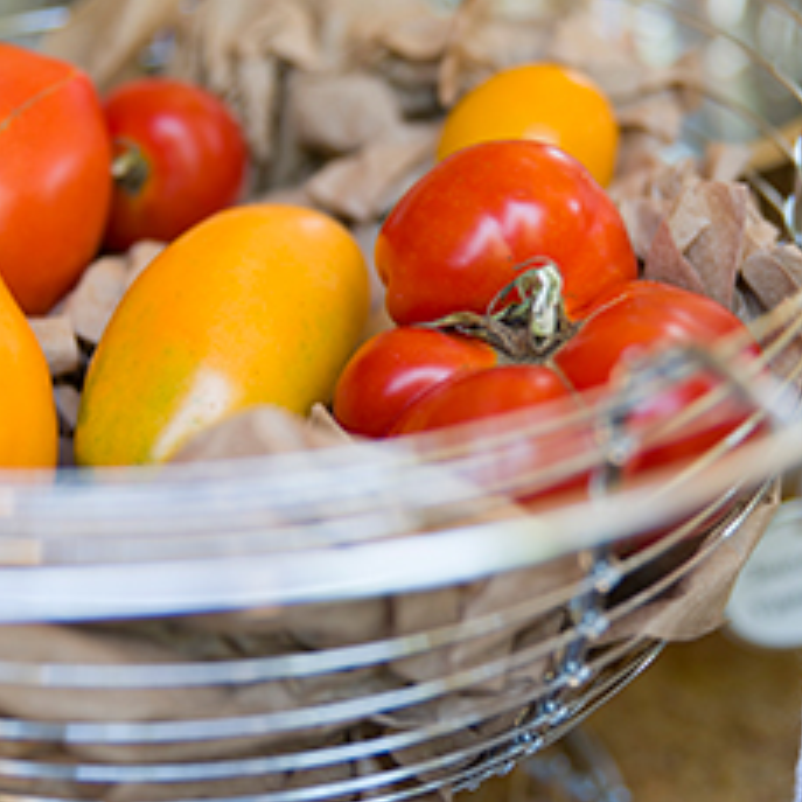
camera to the yellow tomato located at column 225, row 330 distance pls
Use centimetres.
Answer:
Somewhere near 49.1 centimetres.
the depth at the spot at pixel column 316, row 302, in centimetres?
Answer:
Somewhere near 51.0 centimetres.
i need the depth for the spot at pixel column 155, row 99
Use centimetres.
Answer:
Roughly 57.7 centimetres.
Say the depth of the spot at pixel column 786, row 548. Use centimetres.
Answer:
Roughly 59.8 centimetres.
